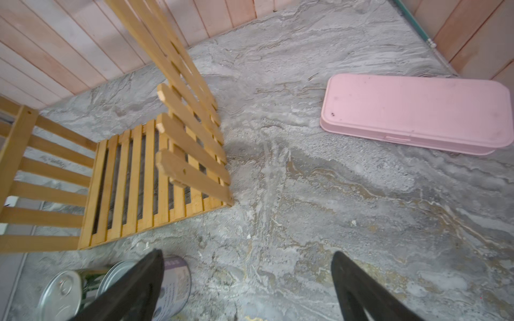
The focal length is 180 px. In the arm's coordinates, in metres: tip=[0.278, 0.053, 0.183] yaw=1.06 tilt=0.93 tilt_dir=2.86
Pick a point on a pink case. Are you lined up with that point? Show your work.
Pink case: pixel (454, 115)
Spot straight below the gripper: (284, 253)
Gap right in the picture: about 0.222 m
Gap up in the picture: about 0.147 m
Picture right, in the arm's axes = (cos(yaw), sin(yaw)) = (cos(1.06), sin(1.06)) = (0.489, 0.872)
Picture up, in the arm's axes = (-sin(yaw), cos(yaw)) = (-0.872, 0.489)
Move = gap right * picture right + gap up * picture up = 0.222 * (0.489, 0.872) + 0.147 * (-0.872, 0.489) = (-0.020, 0.265) m
New position = tip + move = (0.278, 0.053) + (-0.020, 0.265) = (0.258, 0.318) m
Length of the move = sqrt((-0.020)^2 + 0.265^2) = 0.266 m
Lined up (within 0.02 m)? 0.266 >= 0.02, so no
